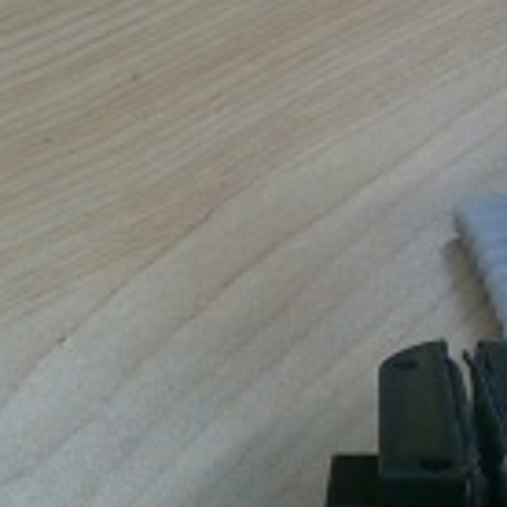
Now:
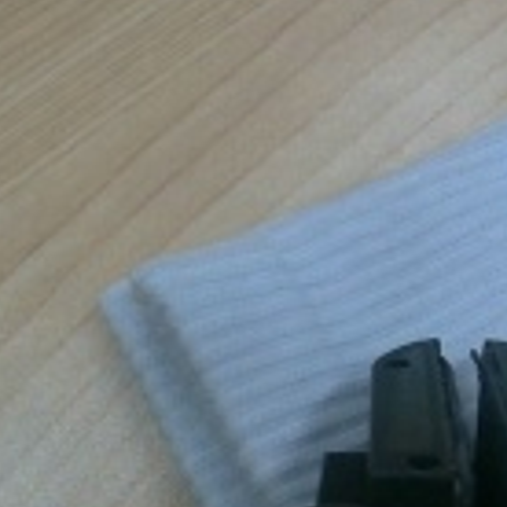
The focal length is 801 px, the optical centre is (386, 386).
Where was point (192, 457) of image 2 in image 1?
hidden
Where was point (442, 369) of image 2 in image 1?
on the gripper
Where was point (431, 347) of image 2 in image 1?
on the gripper
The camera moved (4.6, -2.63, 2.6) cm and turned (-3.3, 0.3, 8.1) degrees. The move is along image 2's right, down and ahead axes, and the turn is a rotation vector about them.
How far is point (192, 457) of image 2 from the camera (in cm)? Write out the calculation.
Match in image 1: hidden, so can't triangulate
Depth by eye ≈ 11.8 cm
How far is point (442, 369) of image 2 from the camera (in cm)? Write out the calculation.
Match in image 1: it moves with the camera, so can't triangulate
Depth by eye ≈ 9.9 cm
